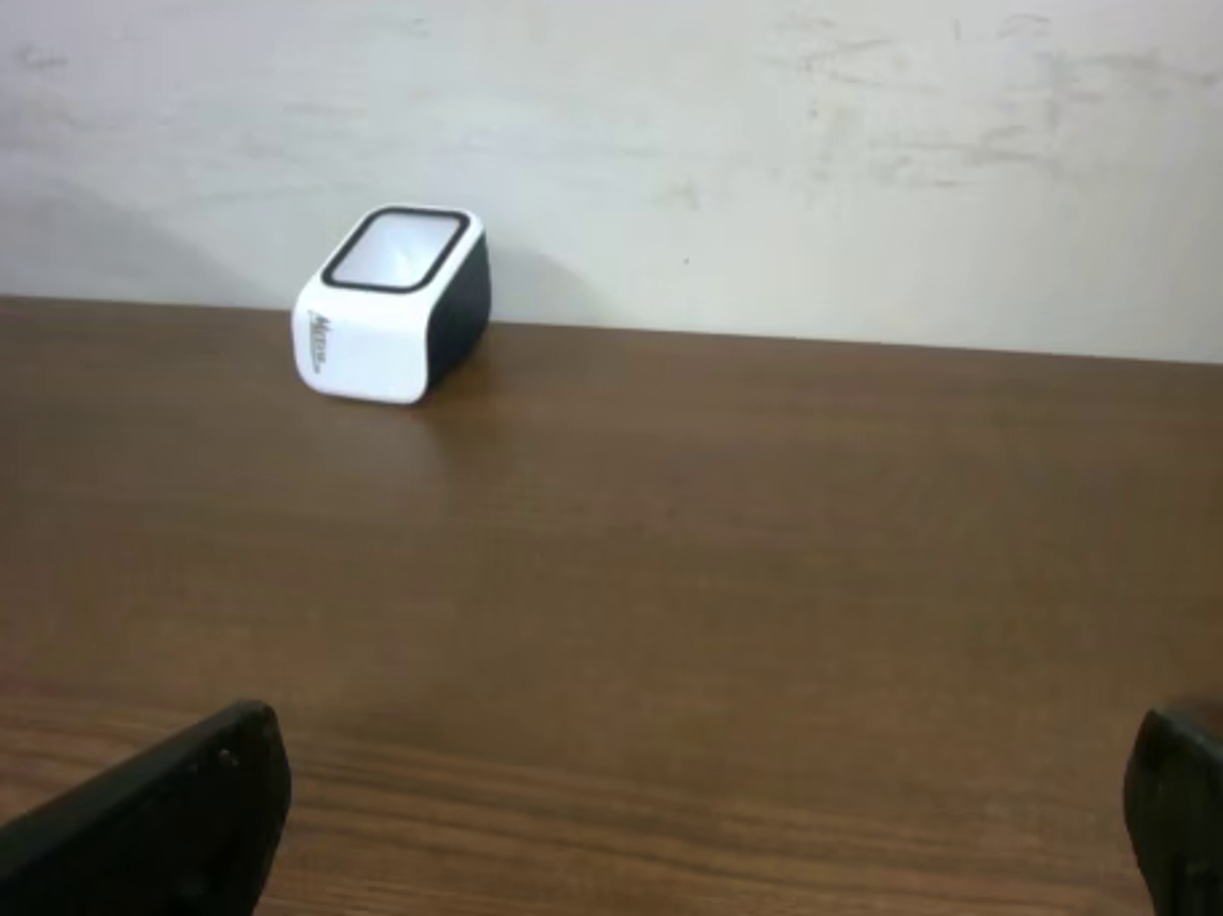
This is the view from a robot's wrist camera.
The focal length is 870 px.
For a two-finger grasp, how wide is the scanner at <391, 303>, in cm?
12.3
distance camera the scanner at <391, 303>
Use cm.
51.1
